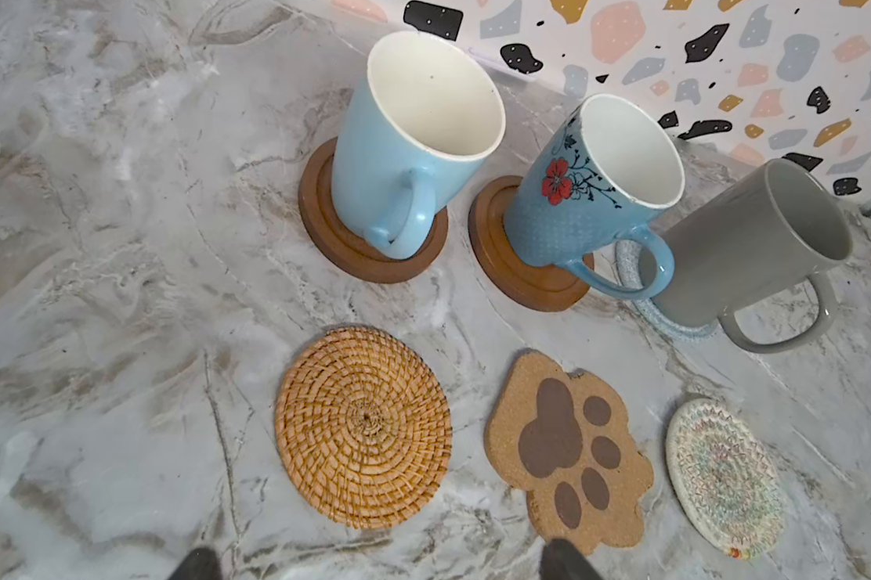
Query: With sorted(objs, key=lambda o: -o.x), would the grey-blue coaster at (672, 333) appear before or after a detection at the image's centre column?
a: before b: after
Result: a
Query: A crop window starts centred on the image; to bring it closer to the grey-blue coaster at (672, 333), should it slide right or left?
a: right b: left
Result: a
